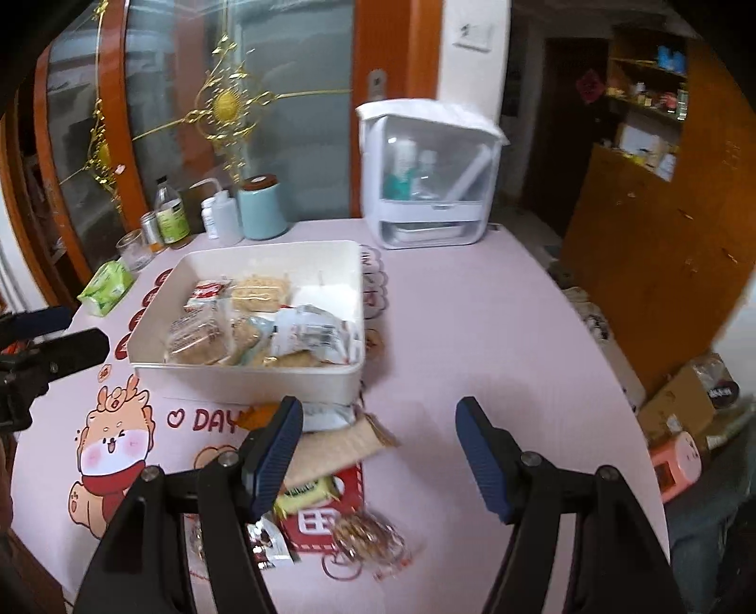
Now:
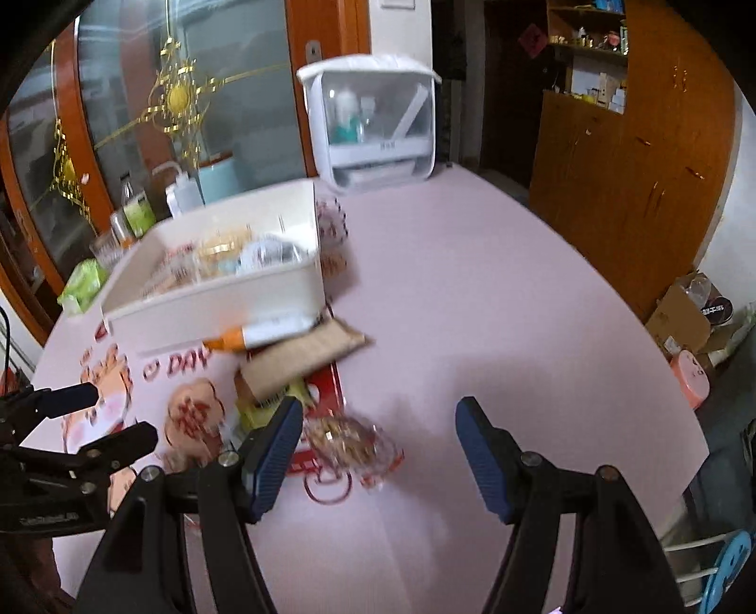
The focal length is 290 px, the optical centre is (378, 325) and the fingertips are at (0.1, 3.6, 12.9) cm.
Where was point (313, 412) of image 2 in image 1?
[337, 505]
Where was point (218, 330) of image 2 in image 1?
[249, 401]
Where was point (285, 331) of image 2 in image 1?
[318, 424]
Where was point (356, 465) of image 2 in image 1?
[370, 560]
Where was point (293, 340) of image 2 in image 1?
[325, 435]
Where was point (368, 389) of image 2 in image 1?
[388, 492]
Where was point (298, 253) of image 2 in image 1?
[338, 338]
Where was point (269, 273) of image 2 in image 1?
[309, 372]
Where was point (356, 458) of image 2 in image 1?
[371, 554]
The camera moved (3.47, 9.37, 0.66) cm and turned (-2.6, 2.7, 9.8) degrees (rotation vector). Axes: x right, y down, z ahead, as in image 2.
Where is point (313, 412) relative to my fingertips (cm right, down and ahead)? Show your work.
Match in image 1: (337, 505)
Lens distortion: too large to triangulate
Depth by eye ≈ 24.7 cm
Right of the camera ≈ -5.8 cm
Down from the camera ≈ 7.8 cm
Offset = (right, down, depth) - fingertips = (-5.8, 7.8, 24.7) - (0.1, 3.6, 12.9) = (-5.9, 4.2, 11.8) cm
Between the fingers? no
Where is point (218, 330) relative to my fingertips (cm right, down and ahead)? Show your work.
Match in image 1: (249, 401)
Lens distortion: too large to triangulate
Depth by eye ≈ 29.7 cm
Right of the camera ≈ -18.4 cm
Down from the camera ≈ 0.6 cm
Offset = (right, down, depth) - fingertips = (-18.4, 0.6, 29.7) - (0.1, 3.6, 12.9) = (-18.5, -3.0, 16.8) cm
Between the fingers? no
